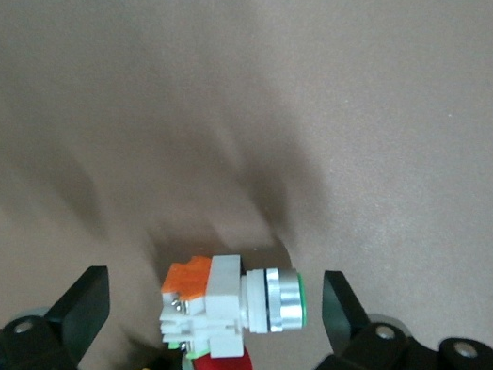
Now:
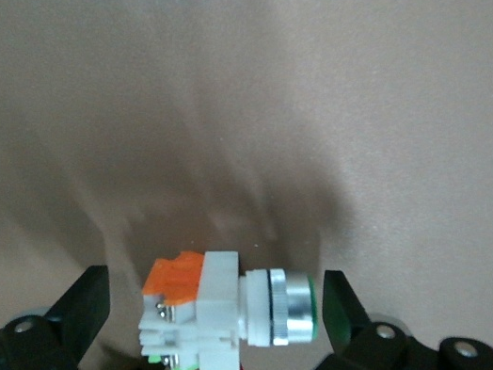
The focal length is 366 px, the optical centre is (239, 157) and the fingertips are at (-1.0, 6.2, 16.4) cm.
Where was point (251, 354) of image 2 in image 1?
[253, 339]
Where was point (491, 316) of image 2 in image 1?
[463, 304]
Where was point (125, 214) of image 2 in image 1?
[144, 226]
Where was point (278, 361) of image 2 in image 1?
[279, 347]
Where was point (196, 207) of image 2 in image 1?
[203, 218]
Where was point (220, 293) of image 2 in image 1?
[225, 289]
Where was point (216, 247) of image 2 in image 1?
[222, 252]
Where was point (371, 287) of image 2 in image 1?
[355, 282]
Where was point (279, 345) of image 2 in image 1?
[275, 332]
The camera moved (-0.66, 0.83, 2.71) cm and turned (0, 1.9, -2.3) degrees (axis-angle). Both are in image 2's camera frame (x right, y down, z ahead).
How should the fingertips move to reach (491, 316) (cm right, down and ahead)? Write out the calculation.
Same point in image 1: (463, 304)
Lens distortion: small
With the camera's turn undone = (463, 304) rotated by (0, -1.9, 2.3) degrees = (441, 310)
Shift in x = 441 − 491 = -50 px
Pixels from centre = 441 − 239 = 202 px
Depth = (focal length × move right − pixels from centre × move ahead) ÷ shift = (366 × (-0.66) − 202 × 2.71) ÷ (-50) = (-241.56 − 547.42) ÷ (-50) = -788.98 ÷ (-50) = 15.8 cm
Right of the camera ≈ 11.0 cm
Down from the camera ≈ 7.0 cm
Offset = (right, down, depth) − fingertips = (11.0, 7.0, 15.8) − (-1.0, 6.2, 16.4) = (12.0, 0.8, -0.6) cm
Would the fingertips close on that exact spot? no
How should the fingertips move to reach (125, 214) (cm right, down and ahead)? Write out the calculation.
Same point in image 1: (144, 226)
Lens distortion: small
With the camera's turn undone = (144, 226) rotated by (0, -1.9, 2.3) degrees = (128, 222)
Shift in y = 222 − 214 = 8 px, too small to triangulate
Depth by eye ≈ 14.6 cm
Right of the camera = (x − centre x) × depth ÷ focal length = (125 − 239) × 14.6 ÷ 366 = -4.5 cm
Down from the camera = (y − centre y) × depth ÷ focal length = (214 − 157) × 14.6 ÷ 366 = 2.3 cm
Offset = (right, down, depth) − fingertips = (-4.5, 2.3, 14.6) − (-1.0, 6.2, 16.4) = (-3.5, -3.9, -1.8) cm
Would the fingertips close on that exact spot? no
